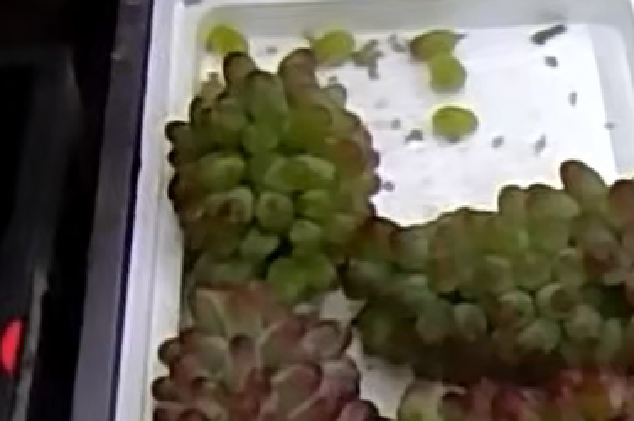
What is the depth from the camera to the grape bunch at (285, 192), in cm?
65.0
